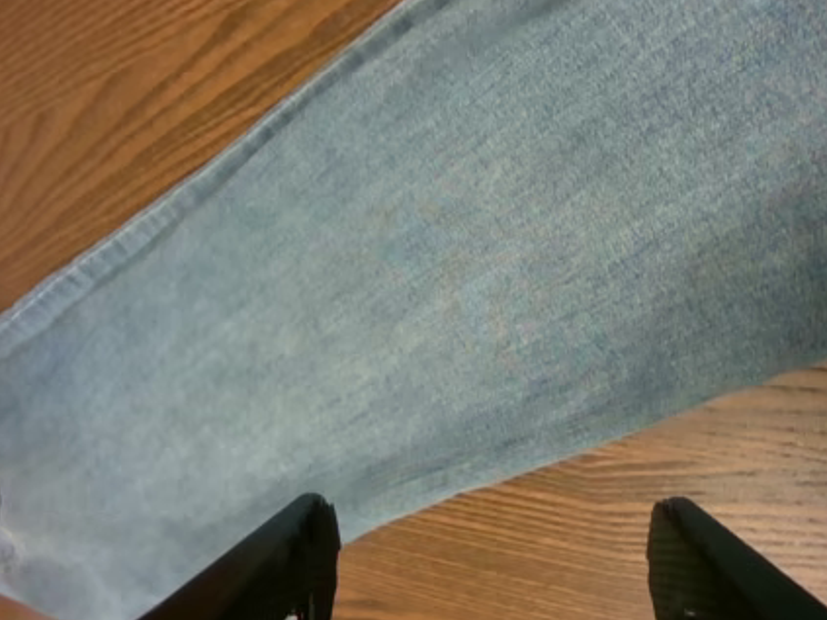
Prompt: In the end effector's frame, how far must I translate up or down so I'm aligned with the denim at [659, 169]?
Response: 2.7 centimetres up.

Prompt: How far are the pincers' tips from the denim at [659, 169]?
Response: Approximately 12.9 centimetres.

